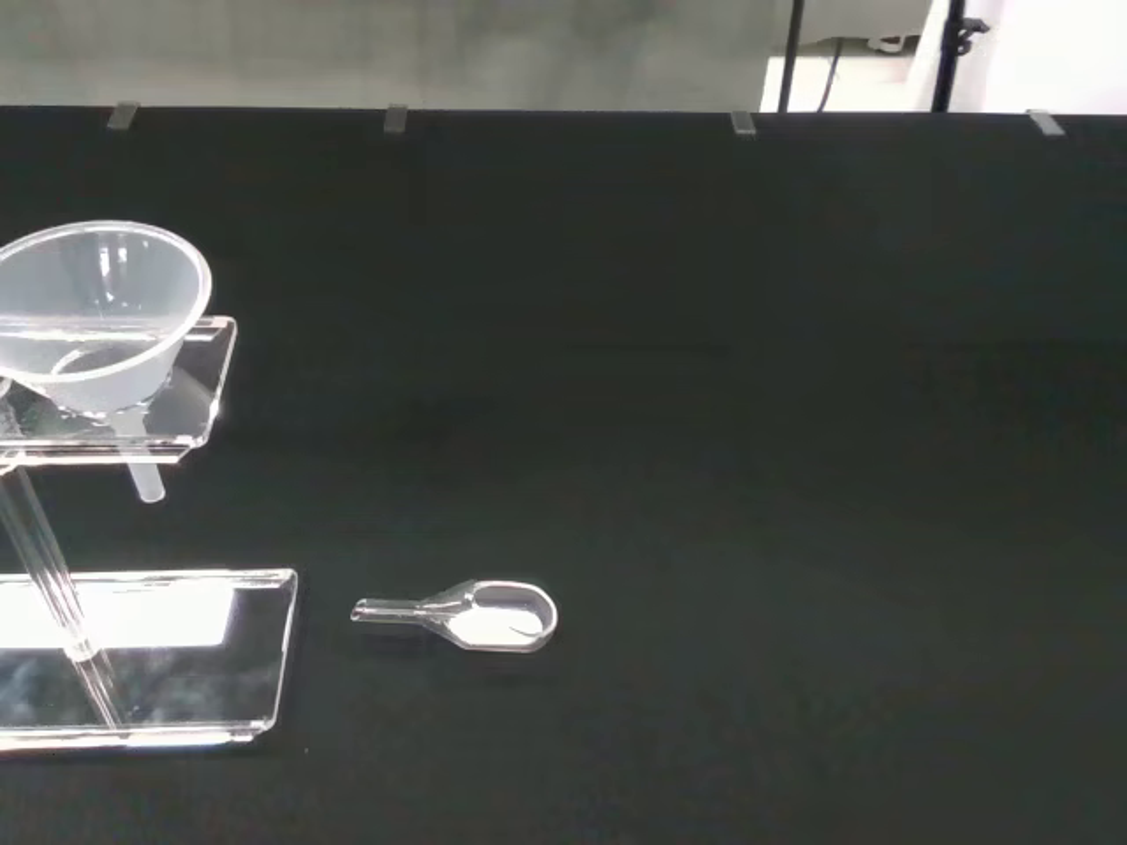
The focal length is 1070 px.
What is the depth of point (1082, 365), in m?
0.750
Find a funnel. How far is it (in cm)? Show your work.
Position in the image: (103, 298)
Edges: (46, 397), (130, 222)
Span in the image = sqrt((130 - 46)^2 + (397 - 222)^2) = 194 px
Physical span: about 7.6 cm
Distance = focal length * physical span / span in the image = 1070 * 7.6 / 194 = 41.9 cm
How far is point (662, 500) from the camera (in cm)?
63.6
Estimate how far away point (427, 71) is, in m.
1.313
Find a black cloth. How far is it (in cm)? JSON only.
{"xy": [772, 396], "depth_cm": 70.9}
